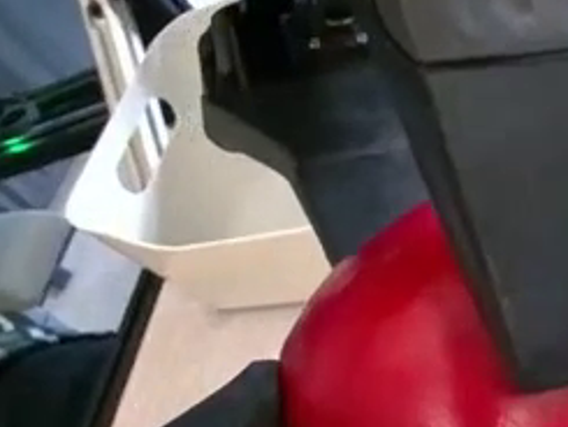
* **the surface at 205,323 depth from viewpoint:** 39 centimeters.
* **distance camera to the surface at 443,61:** 8 centimeters.
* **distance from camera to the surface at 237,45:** 17 centimeters.
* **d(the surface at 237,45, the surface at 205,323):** 24 centimeters.
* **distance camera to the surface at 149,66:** 40 centimeters.
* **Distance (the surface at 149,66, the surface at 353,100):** 26 centimeters.
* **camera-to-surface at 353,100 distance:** 16 centimeters.
